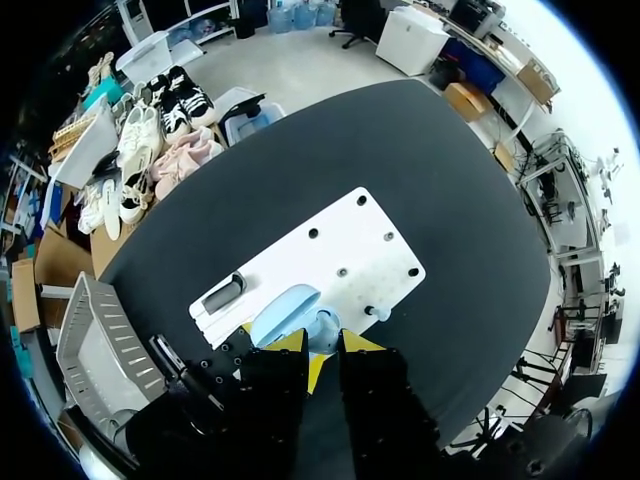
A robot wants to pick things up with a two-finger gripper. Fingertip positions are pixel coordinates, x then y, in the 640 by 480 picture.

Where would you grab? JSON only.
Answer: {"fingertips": [[372, 326], [378, 298]]}

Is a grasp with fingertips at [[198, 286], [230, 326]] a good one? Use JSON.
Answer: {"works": true}

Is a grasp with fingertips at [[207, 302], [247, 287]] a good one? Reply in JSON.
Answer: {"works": false, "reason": "finger_hits_object"}

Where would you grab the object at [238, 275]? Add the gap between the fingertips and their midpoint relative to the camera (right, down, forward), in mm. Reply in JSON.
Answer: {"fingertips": [[219, 280], [238, 307]], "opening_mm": 42, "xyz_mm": [-118, 53, 239]}

